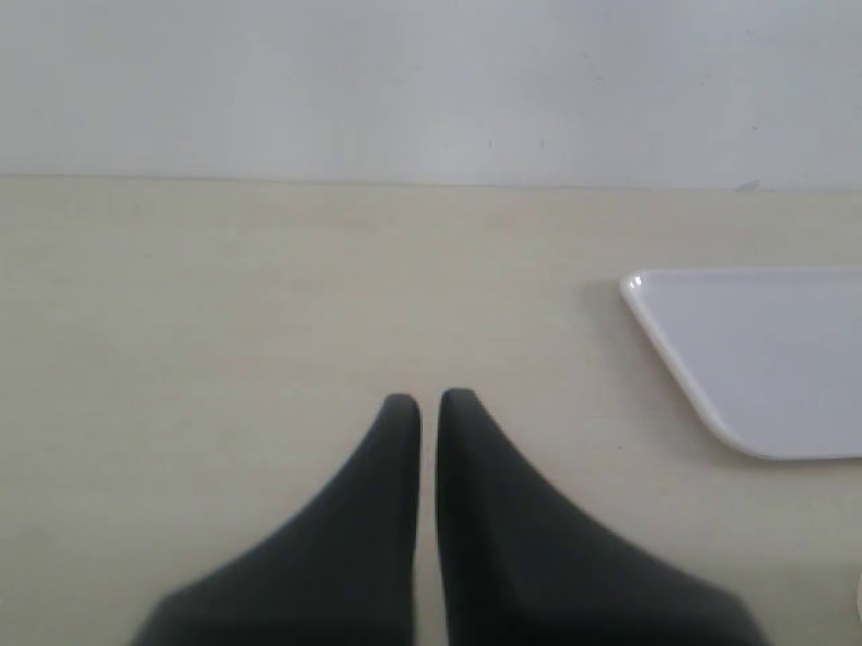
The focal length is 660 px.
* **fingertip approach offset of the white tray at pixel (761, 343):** 31.2 centimeters.
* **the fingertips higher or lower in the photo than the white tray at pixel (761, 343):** Lower.
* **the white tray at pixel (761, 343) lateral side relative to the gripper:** Right.
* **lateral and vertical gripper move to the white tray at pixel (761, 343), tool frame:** 22.4 centimeters to the right; 11.9 centimeters down.
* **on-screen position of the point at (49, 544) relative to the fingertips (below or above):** Below.
